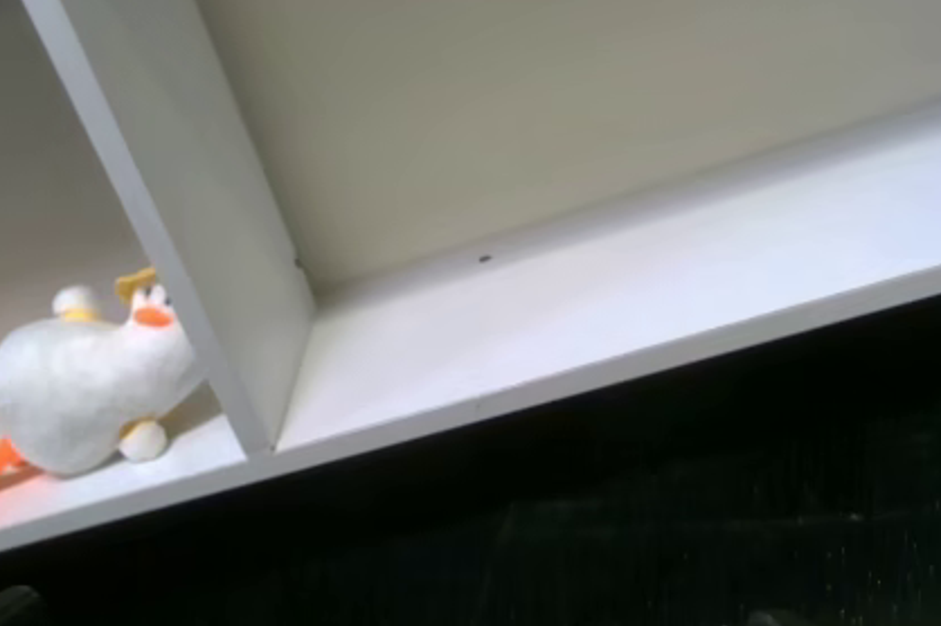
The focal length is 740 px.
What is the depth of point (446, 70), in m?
0.396
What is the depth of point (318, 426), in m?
0.316
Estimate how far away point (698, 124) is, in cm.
41.7
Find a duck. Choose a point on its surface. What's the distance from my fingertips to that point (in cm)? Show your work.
Where the fingertips would meet: pixel (411, 602), depth ~ 9.8 cm
Duck: pixel (88, 377), depth ~ 32.2 cm
Forward = object depth - fingertip depth = 32.2 - 9.8 = 22.4 cm
Right of the fingertips ~ -14.1 cm
Down from the fingertips ~ -3.2 cm
Total distance = sqrt(forward**2 + right**2 + down**2) = sqrt(22.4**2 + (-14.1)**2 + (-3.2)**2) = 26.7 cm
